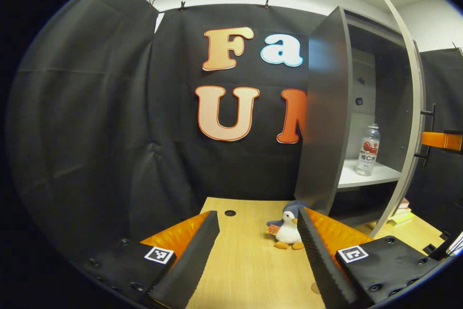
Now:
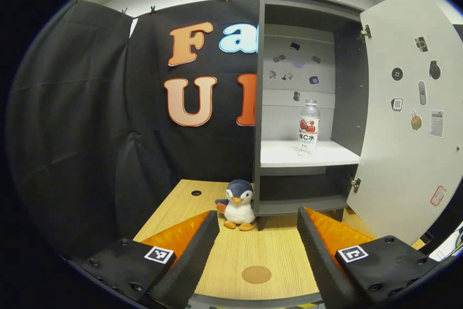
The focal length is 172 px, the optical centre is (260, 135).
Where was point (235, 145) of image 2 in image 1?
[275, 163]
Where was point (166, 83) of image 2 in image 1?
[199, 90]
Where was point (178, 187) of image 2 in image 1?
[206, 206]
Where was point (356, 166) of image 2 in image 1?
[396, 183]
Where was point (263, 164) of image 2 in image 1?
[339, 185]
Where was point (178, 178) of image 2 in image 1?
[203, 196]
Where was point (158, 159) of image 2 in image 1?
[181, 174]
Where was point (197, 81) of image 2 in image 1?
[237, 91]
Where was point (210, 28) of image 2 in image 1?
[250, 34]
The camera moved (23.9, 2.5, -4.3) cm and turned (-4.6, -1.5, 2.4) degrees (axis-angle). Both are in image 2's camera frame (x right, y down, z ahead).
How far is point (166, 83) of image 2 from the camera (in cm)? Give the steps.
Match in image 1: (199, 90)
Lens distortion: too large to triangulate
Estimated depth ≈ 86.5 cm
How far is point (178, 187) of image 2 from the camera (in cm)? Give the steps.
Match in image 1: (206, 206)
Lens distortion: too large to triangulate
Estimated depth ≈ 89.6 cm
